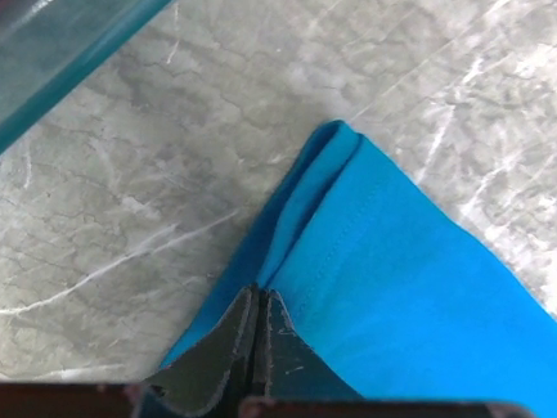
**How far apart are the spot at (144,326) and the spot at (315,292) in real space, point to point (metres)? Use a full sentence.**
The real-world distance between the spot at (144,326) and the spot at (315,292) is approximately 0.068 meters.

**For this image, is the spot at (315,292) less than 0.1 meters away from the camera?**
no

**Judging from the image, how far is the spot at (284,8) from the spot at (53,143) (metres)? Use a full sentence.**
Taking depth into account, the spot at (284,8) and the spot at (53,143) are 0.083 meters apart.

**depth from camera for the spot at (284,8)
Measure in metres. Use a full sentence.**
The range from the camera to the spot at (284,8) is 0.164 meters.

**How far from the camera would you say the spot at (53,143) is (metres)? Use a full sentence.**
The spot at (53,143) has a depth from the camera of 0.152 meters.

**Length of the straight line joining the spot at (488,215) and the spot at (304,142) (metres)? Use a full sentence.**
In the real scene, the spot at (488,215) and the spot at (304,142) are separated by 0.099 meters, point to point.

**Along the viewing direction, how far away is the spot at (488,215) (metres)? Use a full sentence.**
Measured from the camera, the spot at (488,215) is 0.224 meters away.

**Estimate how far from the lens the spot at (144,326) is. Measure in metres. Use a full sentence.**
The range from the camera to the spot at (144,326) is 0.182 meters.

